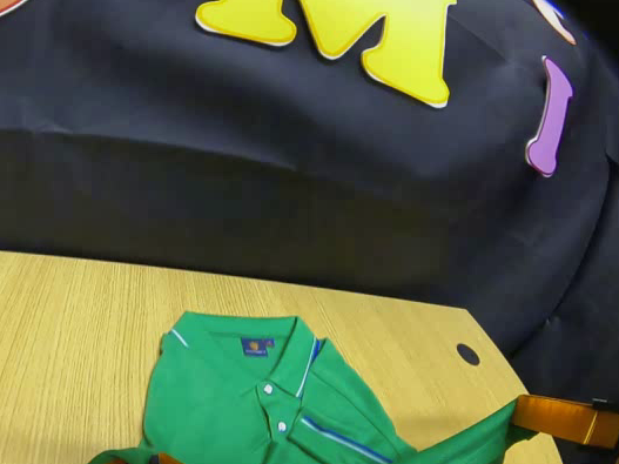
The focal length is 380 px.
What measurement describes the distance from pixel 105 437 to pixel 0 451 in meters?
0.077

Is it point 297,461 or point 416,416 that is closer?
point 297,461

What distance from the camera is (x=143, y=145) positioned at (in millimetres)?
357

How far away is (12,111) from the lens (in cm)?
28.0

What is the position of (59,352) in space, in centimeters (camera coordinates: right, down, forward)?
(-20.1, 11.1, 24.1)

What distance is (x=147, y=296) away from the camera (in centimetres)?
36.3

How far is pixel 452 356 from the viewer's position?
0.506 meters

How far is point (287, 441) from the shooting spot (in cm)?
25.4

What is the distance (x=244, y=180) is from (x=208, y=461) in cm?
32.2

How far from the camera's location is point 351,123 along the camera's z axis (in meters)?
0.431

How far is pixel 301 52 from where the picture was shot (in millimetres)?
379

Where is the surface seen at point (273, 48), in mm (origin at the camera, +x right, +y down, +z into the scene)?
(-14, -223, 365)

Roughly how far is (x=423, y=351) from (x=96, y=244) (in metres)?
0.453

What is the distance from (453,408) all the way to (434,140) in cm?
37.1

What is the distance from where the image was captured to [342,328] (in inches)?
17.86

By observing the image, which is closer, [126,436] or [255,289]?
[126,436]

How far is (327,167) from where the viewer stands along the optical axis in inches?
17.54

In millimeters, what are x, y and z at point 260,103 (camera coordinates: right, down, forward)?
(-39, -155, 384)

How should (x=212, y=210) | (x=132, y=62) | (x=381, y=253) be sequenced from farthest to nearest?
(x=381, y=253) > (x=212, y=210) > (x=132, y=62)

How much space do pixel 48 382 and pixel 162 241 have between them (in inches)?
9.56

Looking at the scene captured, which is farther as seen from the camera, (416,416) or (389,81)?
(389,81)

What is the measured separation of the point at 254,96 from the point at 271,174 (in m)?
0.101

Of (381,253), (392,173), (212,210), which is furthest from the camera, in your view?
(381,253)
